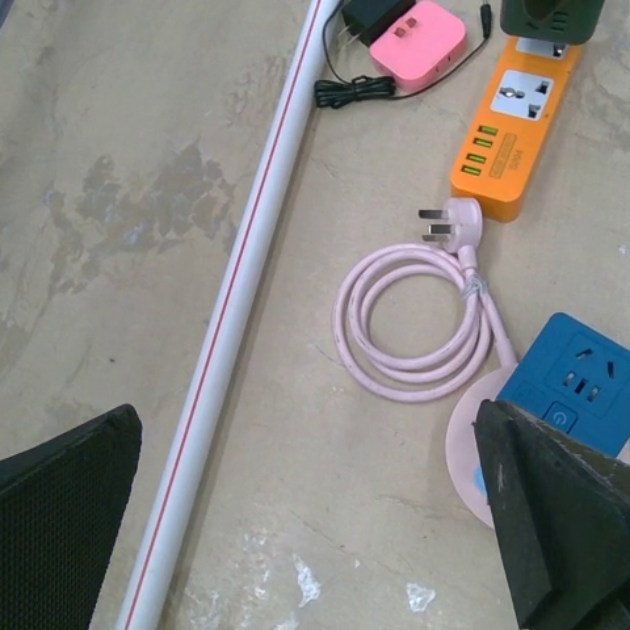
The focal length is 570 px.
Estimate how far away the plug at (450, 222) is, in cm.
36.9
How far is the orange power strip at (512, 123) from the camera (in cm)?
37.7
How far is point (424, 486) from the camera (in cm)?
35.4
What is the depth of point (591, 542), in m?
0.085
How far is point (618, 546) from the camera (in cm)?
7.7
